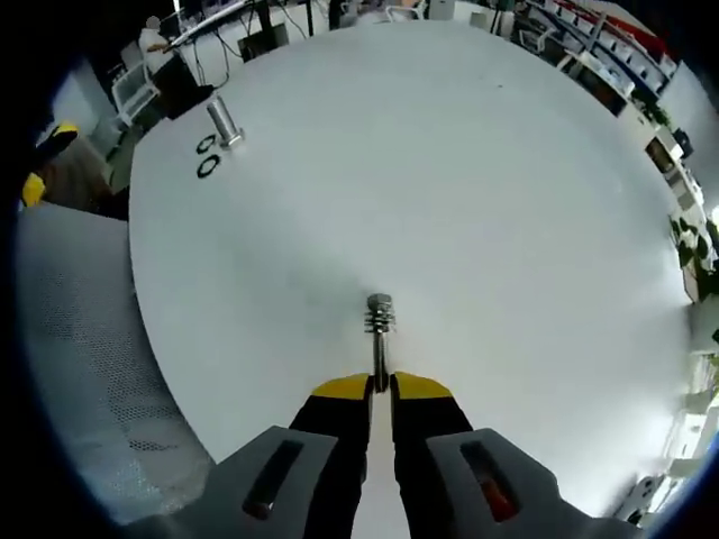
**Question:** Can you tell how far the spot at pixel (526,325) is from the camera?
**Answer:** 15.6 centimetres.

**Question:** Can you tell how far the spot at pixel (457,372) is from the camera?
**Answer:** 14.6 centimetres.

**Question:** Can you tell how far the spot at pixel (297,76) is from the camera?
**Answer:** 27.2 centimetres.

**Question:** Can you tell how far the spot at pixel (365,191) is from the camera?
**Answer:** 19.1 centimetres.

**Question:** Can you tell how far the spot at pixel (338,357) is from the camera?
**Answer:** 14.9 centimetres.

**Question:** Can you tell how far the spot at pixel (356,284) is from the camera?
**Answer:** 16.6 centimetres.

**Question:** Camera distance of the spot at pixel (380,172)?
**Answer:** 19.8 centimetres.

**Question:** how far away is the spot at pixel (457,372) from the spot at pixel (338,357)
**Answer:** 8.2 centimetres.

